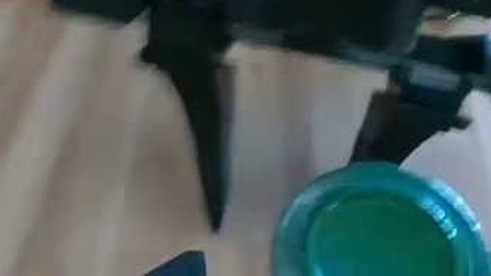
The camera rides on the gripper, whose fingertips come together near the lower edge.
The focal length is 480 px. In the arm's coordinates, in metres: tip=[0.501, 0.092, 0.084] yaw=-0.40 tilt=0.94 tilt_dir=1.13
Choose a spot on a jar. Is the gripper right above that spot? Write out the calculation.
Jar: pixel (381, 266)
Spot straight below the gripper: (345, 269)
Error right in the picture ≈ 0.004 m
Error up in the picture ≈ -0.008 m
Picture right, in the arm's axes = (cos(yaw), sin(yaw)) = (cos(-0.40), sin(-0.40)) = (0.921, -0.389)
Picture up, in the arm's axes = (-sin(yaw), cos(yaw)) = (0.389, 0.921)
Move = error right · picture right + error up · picture up = 0.004 · (0.921, -0.389) + (-0.008) · (0.389, 0.921) = (0.001, -0.009) m
Target = tip + move = (0.501, 0.092) + (0.001, -0.009) = (0.502, 0.083) m
Distance to move = √(0.001² + (-0.009)²) = 0.009 m
Lined up (within 0.02 m)? 0.009 < 0.02, so yes
